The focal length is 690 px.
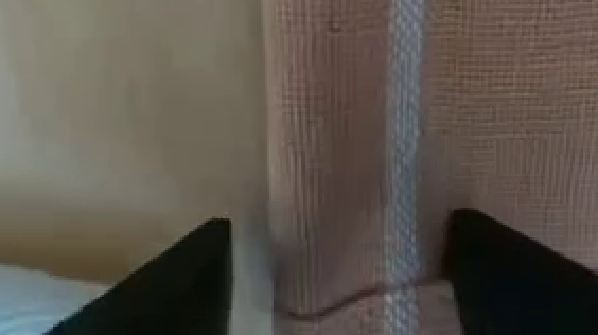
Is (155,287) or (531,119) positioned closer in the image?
(155,287)

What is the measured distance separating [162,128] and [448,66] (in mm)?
47

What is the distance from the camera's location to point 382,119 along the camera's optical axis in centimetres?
10.3

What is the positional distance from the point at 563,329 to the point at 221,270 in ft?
0.13

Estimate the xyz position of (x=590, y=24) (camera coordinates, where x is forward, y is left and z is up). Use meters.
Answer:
(0.099, -0.043, 0.021)

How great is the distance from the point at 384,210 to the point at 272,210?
18 mm

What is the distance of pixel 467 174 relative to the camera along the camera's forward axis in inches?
4.23

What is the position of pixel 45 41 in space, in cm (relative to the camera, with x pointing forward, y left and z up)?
(10.7, 4.0, 2.0)

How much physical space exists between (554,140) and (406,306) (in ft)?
0.12

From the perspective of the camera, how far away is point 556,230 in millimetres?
111

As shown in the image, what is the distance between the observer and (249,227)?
12.2 centimetres

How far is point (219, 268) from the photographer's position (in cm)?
8.5

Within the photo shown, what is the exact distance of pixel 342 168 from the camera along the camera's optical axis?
10.6cm

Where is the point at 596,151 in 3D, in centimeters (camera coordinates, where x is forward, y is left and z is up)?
(10.6, -4.6, 0.3)

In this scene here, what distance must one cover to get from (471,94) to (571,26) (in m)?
0.02

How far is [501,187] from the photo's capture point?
10.8cm

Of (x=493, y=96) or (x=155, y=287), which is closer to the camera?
(x=155, y=287)

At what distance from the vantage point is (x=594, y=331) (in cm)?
6.8

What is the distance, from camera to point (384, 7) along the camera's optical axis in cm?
9.6

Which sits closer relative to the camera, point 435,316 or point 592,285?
point 592,285
